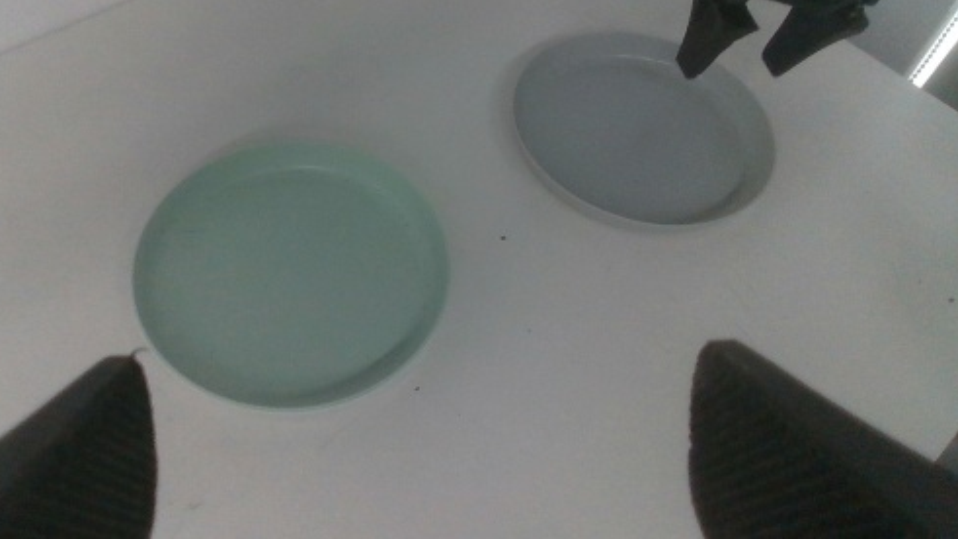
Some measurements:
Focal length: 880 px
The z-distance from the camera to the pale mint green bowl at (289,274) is 56 centimeters.
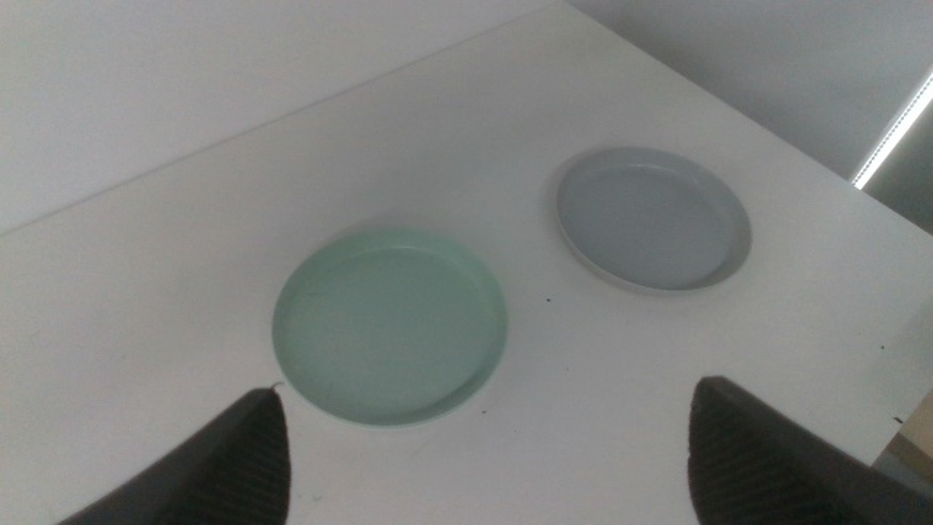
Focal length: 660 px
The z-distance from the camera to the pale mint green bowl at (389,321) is 56 centimeters.
